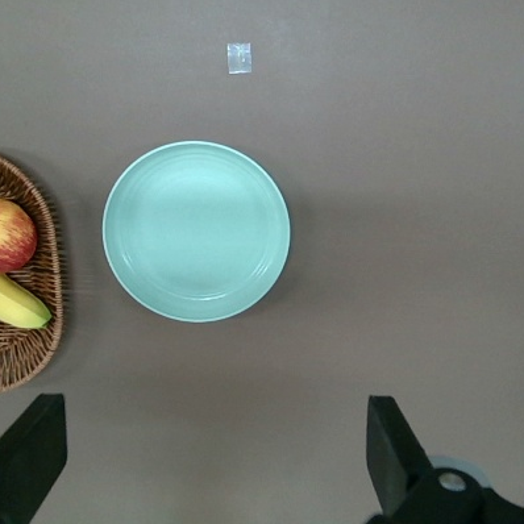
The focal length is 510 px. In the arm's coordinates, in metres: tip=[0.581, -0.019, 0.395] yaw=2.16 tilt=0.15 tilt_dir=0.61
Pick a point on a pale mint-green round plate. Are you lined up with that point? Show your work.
Pale mint-green round plate: pixel (195, 217)
Spot straight below the gripper: (239, 185)
Error right in the picture ~ -0.049 m
Error up in the picture ~ -0.035 m
Picture right, in the arm's axes = (cos(yaw), sin(yaw)) = (cos(2.16), sin(2.16)) = (-0.556, 0.831)
Picture up, in the arm's axes = (-sin(yaw), cos(yaw)) = (-0.831, -0.556)
Move = error right * picture right + error up * picture up = -0.049 * (-0.556, 0.831) + (-0.035) * (-0.831, -0.556) = (0.056, -0.021) m
Goal = tip + move = (0.581, -0.019) + (0.056, -0.021) = (0.637, -0.040) m
Distance to move = sqrt(0.056**2 + (-0.021)**2) = 0.060 m
Lined up (within 0.02 m)? 0.060 >= 0.02, so no
